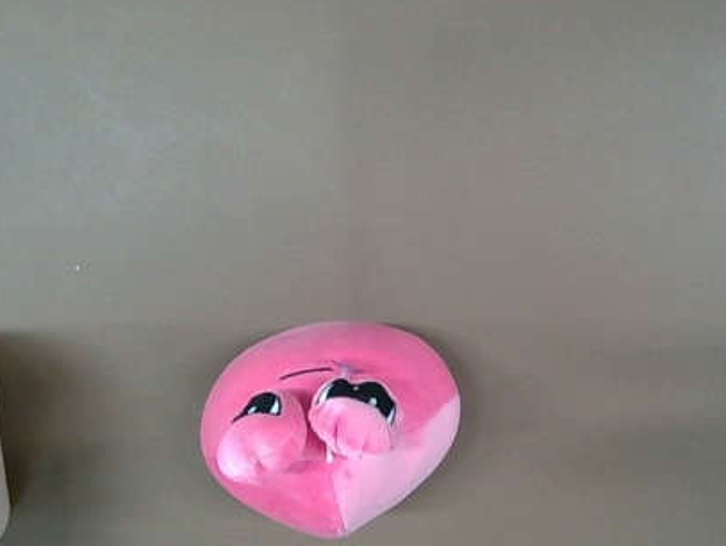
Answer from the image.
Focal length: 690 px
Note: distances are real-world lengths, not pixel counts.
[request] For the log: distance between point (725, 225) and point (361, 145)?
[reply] 29.8 cm
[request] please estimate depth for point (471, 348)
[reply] 56.2 cm
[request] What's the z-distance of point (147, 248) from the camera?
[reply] 58.3 cm
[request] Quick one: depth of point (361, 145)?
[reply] 55.8 cm
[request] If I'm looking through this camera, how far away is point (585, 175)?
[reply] 54.1 cm
